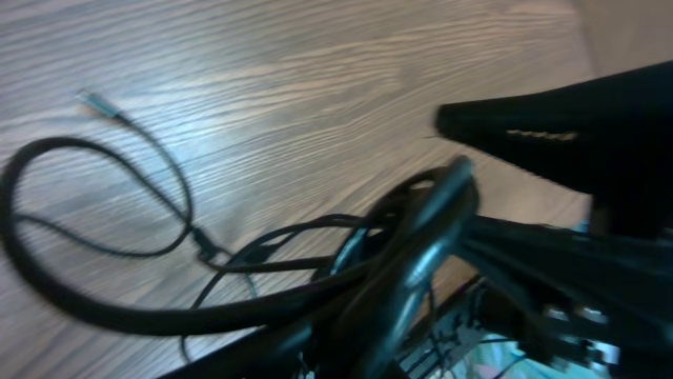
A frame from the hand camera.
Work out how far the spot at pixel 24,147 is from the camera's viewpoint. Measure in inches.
That's 10.5in.
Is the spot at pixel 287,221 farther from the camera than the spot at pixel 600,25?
No.
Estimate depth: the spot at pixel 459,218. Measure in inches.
3.7in, roughly.
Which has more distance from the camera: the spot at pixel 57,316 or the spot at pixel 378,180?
That's the spot at pixel 378,180.
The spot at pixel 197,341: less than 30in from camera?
Yes.
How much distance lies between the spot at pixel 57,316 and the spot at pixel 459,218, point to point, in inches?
Looks like 12.8in.
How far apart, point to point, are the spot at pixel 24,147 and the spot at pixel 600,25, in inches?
Straight line: 37.1in.
